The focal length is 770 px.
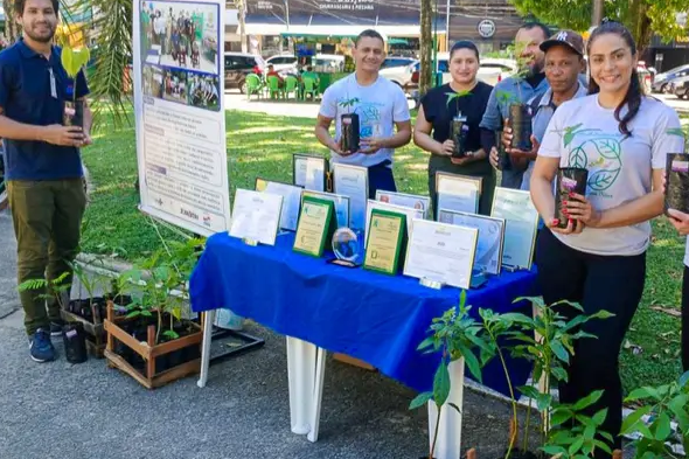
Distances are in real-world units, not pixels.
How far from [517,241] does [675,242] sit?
162 inches

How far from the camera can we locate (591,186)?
8.86 ft

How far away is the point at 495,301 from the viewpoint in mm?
2983

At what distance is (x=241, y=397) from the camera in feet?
13.2

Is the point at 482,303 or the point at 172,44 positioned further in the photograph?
the point at 172,44

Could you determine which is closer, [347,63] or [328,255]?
[328,255]

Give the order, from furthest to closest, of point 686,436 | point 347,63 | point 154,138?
point 347,63, point 154,138, point 686,436

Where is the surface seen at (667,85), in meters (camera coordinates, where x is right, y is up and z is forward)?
(12.23, 5.44, 28.30)

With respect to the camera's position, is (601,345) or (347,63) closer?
(601,345)

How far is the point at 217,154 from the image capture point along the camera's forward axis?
14.6ft

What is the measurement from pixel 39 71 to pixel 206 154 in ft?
3.29

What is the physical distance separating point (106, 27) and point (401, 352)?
4.76 metres

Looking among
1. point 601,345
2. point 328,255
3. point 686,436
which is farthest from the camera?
point 328,255

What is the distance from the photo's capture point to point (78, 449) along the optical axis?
354 cm

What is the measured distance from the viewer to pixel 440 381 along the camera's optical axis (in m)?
2.61

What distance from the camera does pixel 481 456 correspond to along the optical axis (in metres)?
3.39

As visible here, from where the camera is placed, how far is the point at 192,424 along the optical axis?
375 cm

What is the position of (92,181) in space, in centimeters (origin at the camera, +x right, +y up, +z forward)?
(-319, 61, 1006)

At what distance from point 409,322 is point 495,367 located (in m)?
0.45

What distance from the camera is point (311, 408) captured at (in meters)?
3.56

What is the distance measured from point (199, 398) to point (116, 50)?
3.64 meters

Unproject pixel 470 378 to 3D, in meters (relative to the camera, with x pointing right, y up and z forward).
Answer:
(0.65, -0.78, 3.97)

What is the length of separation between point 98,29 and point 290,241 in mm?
3811
